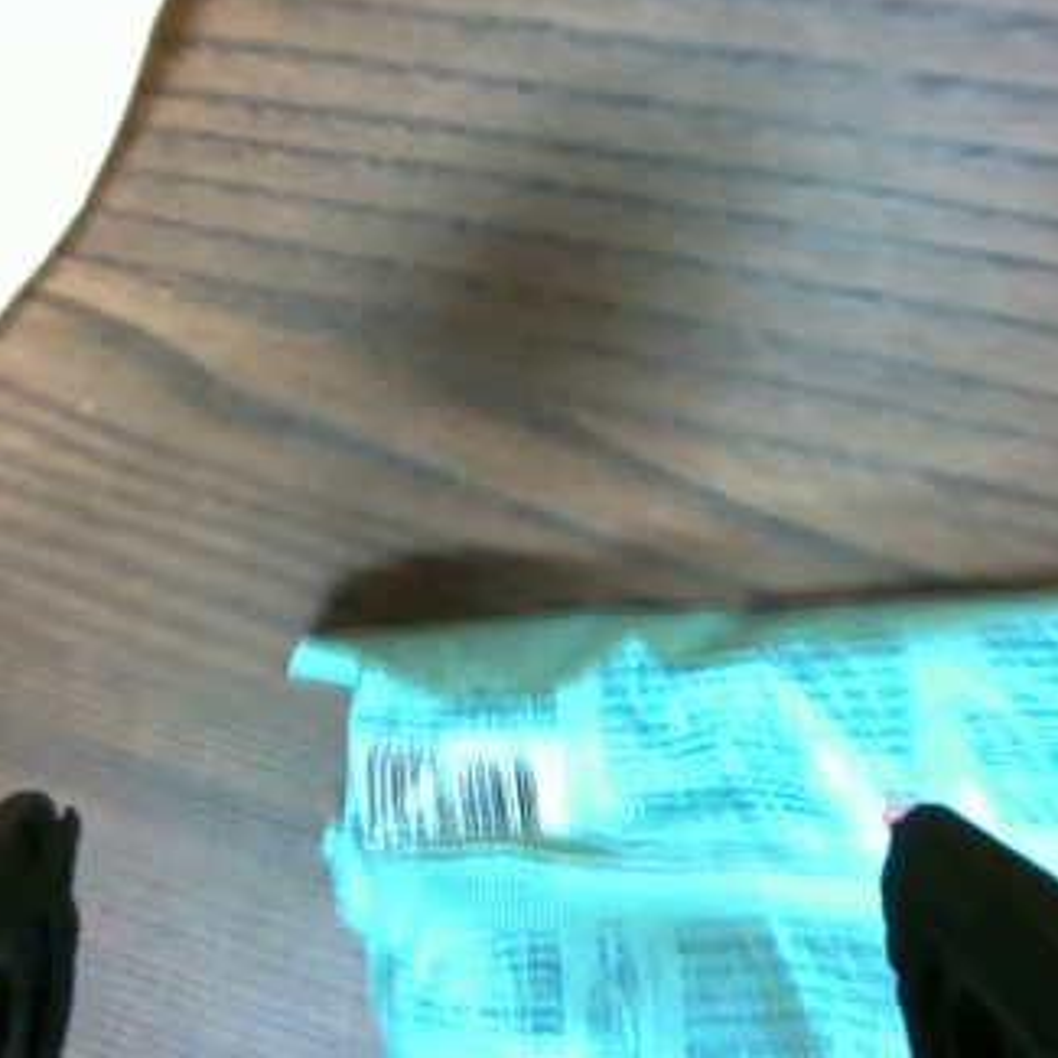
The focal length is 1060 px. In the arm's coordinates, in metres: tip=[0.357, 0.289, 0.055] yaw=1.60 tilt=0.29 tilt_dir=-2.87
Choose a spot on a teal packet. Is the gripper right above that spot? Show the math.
Teal packet: at (636, 776)
Spot straight below the gripper: (530, 696)
Error right in the picture ~ 0.014 m
Error up in the picture ~ -0.009 m
Picture right, in the arm's axes = (cos(yaw), sin(yaw)) = (cos(1.60), sin(1.60)) = (-0.029, 1.000)
Picture up, in the arm's axes = (-sin(yaw), cos(yaw)) = (-1.000, -0.029)
Move = error right * picture right + error up * picture up = 0.014 * (-0.029, 1.000) + (-0.009) * (-1.000, -0.029) = (0.009, 0.014) m
Goal = tip + move = (0.357, 0.289) + (0.009, 0.014) = (0.366, 0.303) m
Distance to move = sqrt(0.009**2 + 0.014**2) = 0.017 m
Lined up (within 0.02 m)? 0.017 < 0.02, so yes
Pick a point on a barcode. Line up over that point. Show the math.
Barcode: at (441, 795)
Spot straight below the gripper: (530, 696)
Error right in the picture ~ -0.011 m
Error up in the picture ~ -0.014 m
Picture right, in the arm's axes = (cos(yaw), sin(yaw)) = (cos(1.60), sin(1.60)) = (-0.029, 1.000)
Picture up, in the arm's axes = (-sin(yaw), cos(yaw)) = (-1.000, -0.029)
Move = error right * picture right + error up * picture up = -0.011 * (-0.029, 1.000) + (-0.014) * (-1.000, -0.029) = (0.014, -0.011) m
Goal = tip + move = (0.357, 0.289) + (0.014, -0.011) = (0.371, 0.278) m
Distance to move = sqrt(0.014**2 + (-0.011)**2) = 0.018 m
Lined up already (within 0.02 m)? 0.018 < 0.02, so yes
